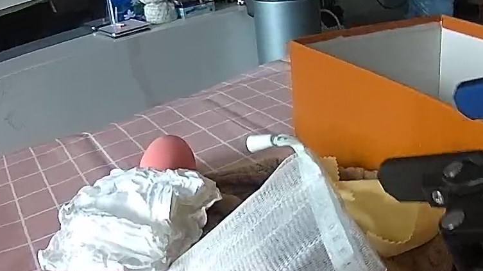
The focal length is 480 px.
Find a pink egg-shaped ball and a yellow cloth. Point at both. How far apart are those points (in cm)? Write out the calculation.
Pink egg-shaped ball: at (169, 153), depth ≈ 42.9 cm
Yellow cloth: at (383, 214), depth ≈ 27.3 cm
Difference across the image ≈ 14.9 cm
Depth difference = 42.9 − 27.3 = 15.6 cm
Straight-line distance = √(difference across the image² + depth difference²) = √(14.9² + 15.6²) = 21.6 cm
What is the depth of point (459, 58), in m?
0.480
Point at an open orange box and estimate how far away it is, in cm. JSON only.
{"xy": [358, 98], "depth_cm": 35.2}
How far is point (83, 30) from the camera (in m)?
1.704
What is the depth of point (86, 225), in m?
0.307
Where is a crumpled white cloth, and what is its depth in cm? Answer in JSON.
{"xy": [133, 227], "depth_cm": 28.8}
